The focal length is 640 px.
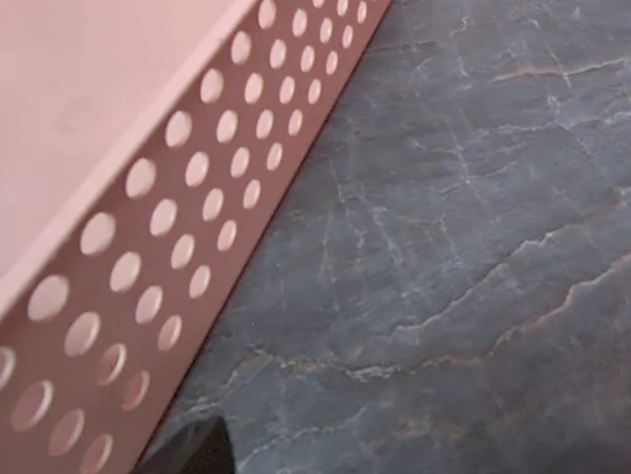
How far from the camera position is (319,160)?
0.25 m

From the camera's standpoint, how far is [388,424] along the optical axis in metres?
0.20

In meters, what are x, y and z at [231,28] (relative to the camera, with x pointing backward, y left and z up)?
(-0.178, 0.022, 0.052)

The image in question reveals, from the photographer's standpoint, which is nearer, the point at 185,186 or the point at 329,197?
the point at 185,186

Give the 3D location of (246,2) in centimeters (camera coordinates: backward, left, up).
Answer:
(-18.3, 1.9, 6.0)

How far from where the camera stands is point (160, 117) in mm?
164

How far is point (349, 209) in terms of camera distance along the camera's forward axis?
0.787 feet

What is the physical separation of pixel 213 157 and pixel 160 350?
0.163ft

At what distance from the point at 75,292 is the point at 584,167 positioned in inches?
6.31

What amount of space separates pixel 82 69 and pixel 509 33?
18.3cm

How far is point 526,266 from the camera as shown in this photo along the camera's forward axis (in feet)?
0.69

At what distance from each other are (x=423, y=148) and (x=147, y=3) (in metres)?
0.16

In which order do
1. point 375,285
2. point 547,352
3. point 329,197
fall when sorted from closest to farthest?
point 547,352
point 375,285
point 329,197

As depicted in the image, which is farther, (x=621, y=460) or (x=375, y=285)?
(x=375, y=285)

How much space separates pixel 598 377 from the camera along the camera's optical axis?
0.608 feet

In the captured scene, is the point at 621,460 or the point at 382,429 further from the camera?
the point at 382,429

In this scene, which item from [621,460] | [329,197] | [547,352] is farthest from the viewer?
[329,197]

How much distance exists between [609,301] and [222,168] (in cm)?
12.4

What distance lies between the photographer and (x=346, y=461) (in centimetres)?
19.6

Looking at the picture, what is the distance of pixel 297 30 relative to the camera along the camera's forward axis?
0.21 metres

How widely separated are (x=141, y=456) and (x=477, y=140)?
13.8cm

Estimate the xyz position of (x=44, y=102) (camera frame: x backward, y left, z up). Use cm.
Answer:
(-30.1, 10.4, 5.4)

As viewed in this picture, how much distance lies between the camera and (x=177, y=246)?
0.19 metres
